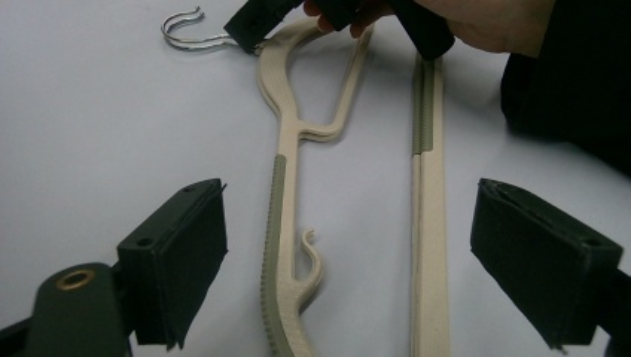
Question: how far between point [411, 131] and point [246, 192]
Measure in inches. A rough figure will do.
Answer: That's roughly 4 in.

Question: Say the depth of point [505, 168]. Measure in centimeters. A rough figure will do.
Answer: Approximately 18 cm.

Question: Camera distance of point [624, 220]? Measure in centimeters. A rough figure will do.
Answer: Approximately 16 cm.

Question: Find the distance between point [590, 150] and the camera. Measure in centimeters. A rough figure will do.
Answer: About 19 cm from the camera.

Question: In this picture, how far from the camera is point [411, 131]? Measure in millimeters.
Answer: Estimated at 191 mm.

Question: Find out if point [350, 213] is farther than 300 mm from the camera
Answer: No.

